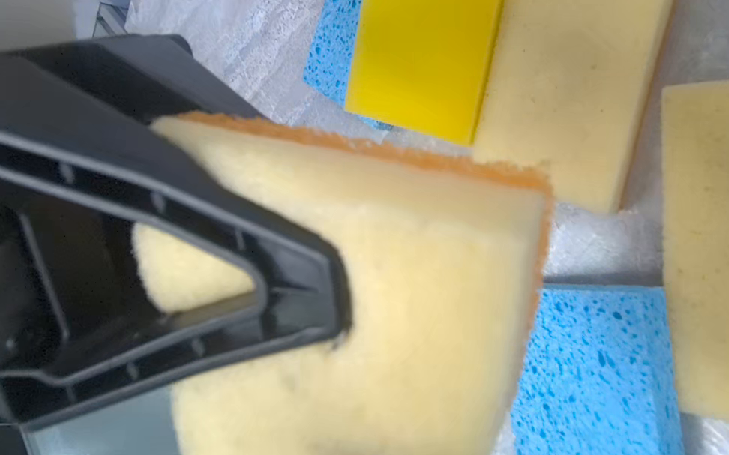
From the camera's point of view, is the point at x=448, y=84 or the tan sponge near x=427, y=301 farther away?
point at x=448, y=84

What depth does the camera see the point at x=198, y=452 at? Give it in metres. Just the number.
0.112

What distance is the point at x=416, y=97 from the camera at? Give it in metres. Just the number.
0.242

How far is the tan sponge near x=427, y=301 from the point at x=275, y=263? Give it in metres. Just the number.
0.025

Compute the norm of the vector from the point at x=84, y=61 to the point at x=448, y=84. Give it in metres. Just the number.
0.158

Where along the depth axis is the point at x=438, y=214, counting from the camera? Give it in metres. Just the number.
0.067

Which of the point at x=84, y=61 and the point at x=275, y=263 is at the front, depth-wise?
point at x=275, y=263

